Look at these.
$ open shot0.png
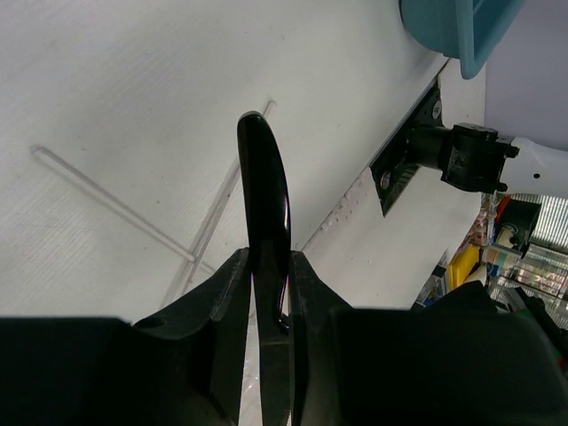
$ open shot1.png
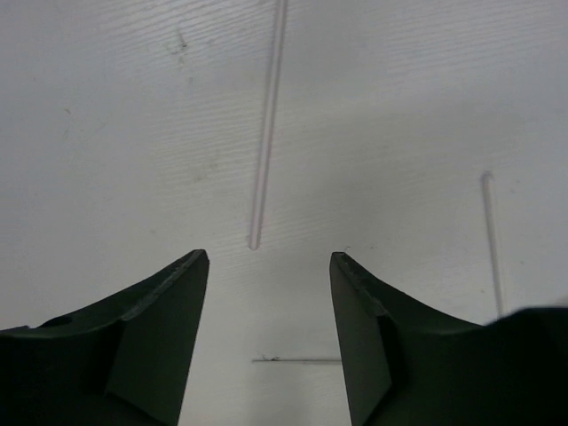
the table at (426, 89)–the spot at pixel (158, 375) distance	23.5 cm
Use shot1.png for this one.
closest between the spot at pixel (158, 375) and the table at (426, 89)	The spot at pixel (158, 375)
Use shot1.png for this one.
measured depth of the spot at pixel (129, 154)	25.4 cm
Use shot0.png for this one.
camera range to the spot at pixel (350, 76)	39.2 cm
